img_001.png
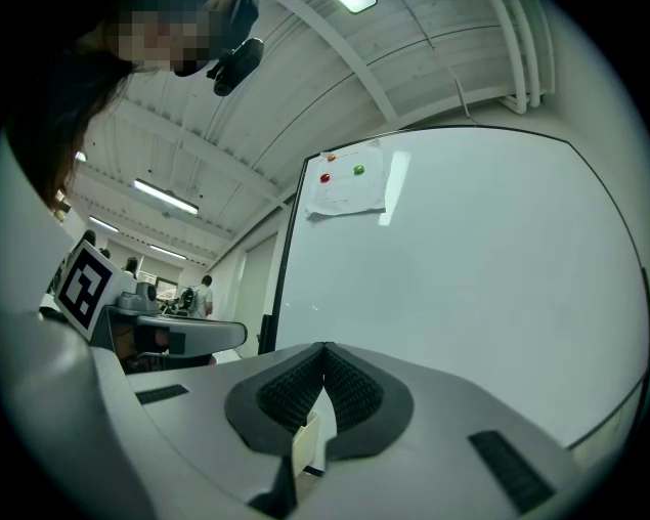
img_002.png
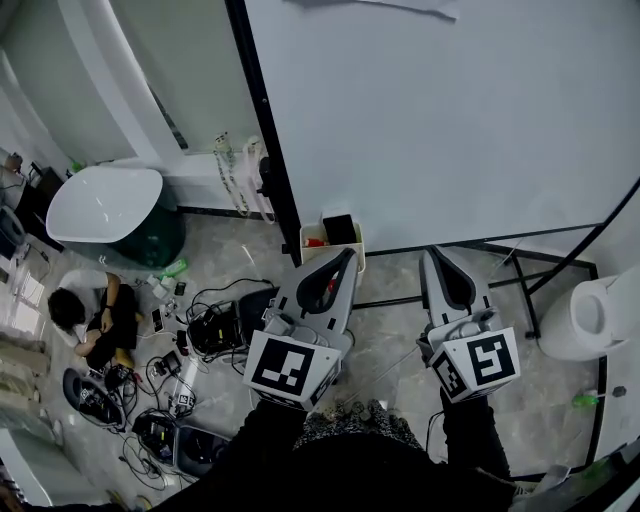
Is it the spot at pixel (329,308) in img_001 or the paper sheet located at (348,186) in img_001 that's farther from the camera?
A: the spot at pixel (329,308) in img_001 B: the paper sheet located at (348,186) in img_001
B
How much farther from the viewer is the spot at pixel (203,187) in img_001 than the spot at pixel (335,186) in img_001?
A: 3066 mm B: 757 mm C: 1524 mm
C
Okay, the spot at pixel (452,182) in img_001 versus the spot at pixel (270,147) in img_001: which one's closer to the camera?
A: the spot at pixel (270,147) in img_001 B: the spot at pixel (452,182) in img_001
B
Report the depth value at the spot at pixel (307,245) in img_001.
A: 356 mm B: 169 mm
A
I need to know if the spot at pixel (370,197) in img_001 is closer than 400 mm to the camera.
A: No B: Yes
B
